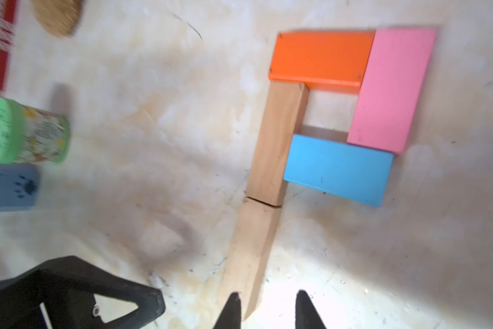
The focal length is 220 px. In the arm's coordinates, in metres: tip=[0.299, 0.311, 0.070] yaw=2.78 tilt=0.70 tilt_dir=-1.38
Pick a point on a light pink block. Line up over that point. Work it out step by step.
Light pink block: at (391, 87)
Where the gripper would land: (301, 272)
Error right in the picture ≈ 0.056 m
Error up in the picture ≈ 0.099 m
Picture right, in the arm's axes = (cos(yaw), sin(yaw)) = (cos(2.78), sin(2.78)) = (-0.935, 0.354)
Picture up, in the arm's axes = (-sin(yaw), cos(yaw)) = (-0.354, -0.935)
Move = error right × picture right + error up × picture up = 0.056 × (-0.935, 0.354) + 0.099 × (-0.354, -0.935) = (-0.087, -0.073) m
New position = tip + move = (0.299, 0.311) + (-0.087, -0.073) = (0.212, 0.238) m
Length of the move = √((-0.087)² + (-0.073)²) = 0.114 m
Lined up to begin with (within 0.02 m)? 0.114 ≥ 0.02, so no
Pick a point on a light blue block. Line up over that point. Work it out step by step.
Light blue block: at (339, 168)
Where the gripper would land: (301, 272)
Error right in the picture ≈ 0.028 m
Error up in the picture ≈ 0.061 m
Picture right, in the arm's axes = (cos(yaw), sin(yaw)) = (cos(2.78), sin(2.78)) = (-0.935, 0.354)
Picture up, in the arm's axes = (-sin(yaw), cos(yaw)) = (-0.354, -0.935)
Move = error right × picture right + error up × picture up = 0.028 × (-0.935, 0.354) + 0.061 × (-0.354, -0.935) = (-0.048, -0.047) m
New position = tip + move = (0.299, 0.311) + (-0.048, -0.047) = (0.251, 0.264) m
Length of the move = √((-0.048)² + (-0.047)²) = 0.067 m
Lined up to begin with (within 0.02 m)? 0.067 ≥ 0.02, so no
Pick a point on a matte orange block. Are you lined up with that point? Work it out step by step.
Matte orange block: at (319, 58)
Where the gripper would land: (301, 272)
Error right in the picture ≈ 0.019 m
Error up in the picture ≈ 0.125 m
Picture right, in the arm's axes = (cos(yaw), sin(yaw)) = (cos(2.78), sin(2.78)) = (-0.935, 0.354)
Picture up, in the arm's axes = (-sin(yaw), cos(yaw)) = (-0.354, -0.935)
Move = error right × picture right + error up × picture up = 0.019 × (-0.935, 0.354) + 0.125 × (-0.354, -0.935) = (-0.062, -0.110) m
New position = tip + move = (0.299, 0.311) + (-0.062, -0.110) = (0.237, 0.201) m
Length of the move = √((-0.062)² + (-0.110)²) = 0.126 m
Lined up (within 0.02 m)? 0.126 ≥ 0.02, so no
